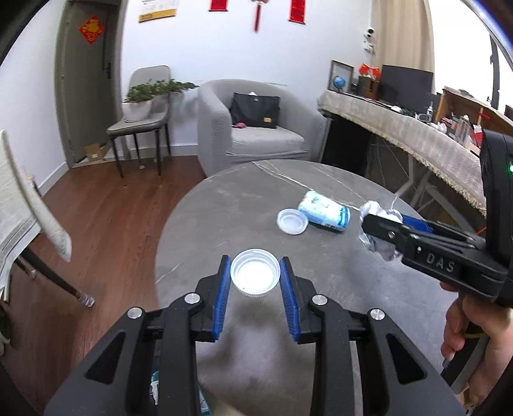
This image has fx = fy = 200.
Depth-wise, of the small round white plastic lid located at (255, 276) and the blue-and-white tissue pack, the nearer is the small round white plastic lid.
From the image, the width of the larger lid located at (292, 221) is estimated at 4 cm.
The estimated depth of the paper ball from the camera is 14 cm.
